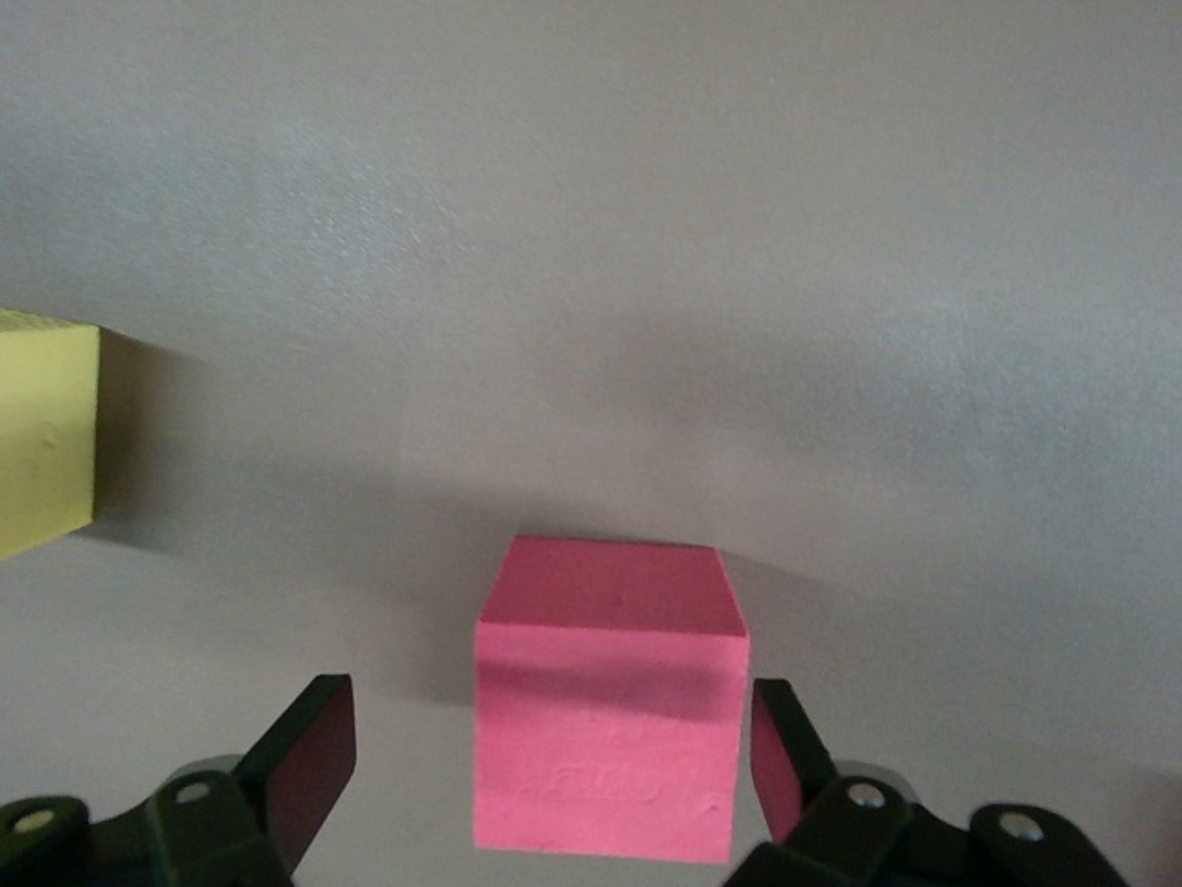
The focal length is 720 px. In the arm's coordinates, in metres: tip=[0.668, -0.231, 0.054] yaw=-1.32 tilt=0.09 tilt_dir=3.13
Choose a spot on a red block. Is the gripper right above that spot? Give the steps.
Red block: at (610, 693)
Where the gripper would land: (552, 721)
Offset right in the image ~ 0.014 m
Offset up in the image ~ 0.007 m
Image right, in the arm's axes = (cos(yaw), sin(yaw)) = (cos(-1.32), sin(-1.32)) = (0.248, -0.969)
Image up, in the arm's axes = (-sin(yaw), cos(yaw)) = (0.969, 0.248)
Move = offset right * image right + offset up * image up = 0.014 * (0.248, -0.969) + 0.007 * (0.969, 0.248) = (0.010, -0.012) m
New position = tip + move = (0.668, -0.231) + (0.010, -0.012) = (0.678, -0.243) m
Distance to move = sqrt(0.010**2 + (-0.012)**2) = 0.016 m
Lined up (within 0.02 m)? 0.016 < 0.02, so yes
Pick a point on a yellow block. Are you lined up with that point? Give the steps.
Yellow block: at (41, 435)
Where the gripper would land: (552, 721)
Offset right in the image ~ -0.142 m
Offset up in the image ~ 0.064 m
Image right, in the arm's axes = (cos(yaw), sin(yaw)) = (cos(-1.32), sin(-1.32)) = (0.248, -0.969)
Image up, in the arm's axes = (-sin(yaw), cos(yaw)) = (0.969, 0.248)
Move = offset right * image right + offset up * image up = -0.142 * (0.248, -0.969) + 0.064 * (0.969, 0.248) = (0.027, 0.153) m
New position = tip + move = (0.668, -0.231) + (0.027, 0.153) = (0.695, -0.078) m
Distance to move = sqrt(0.027**2 + 0.153**2) = 0.155 m
Lined up (within 0.02 m)? 0.155 >= 0.02, so no
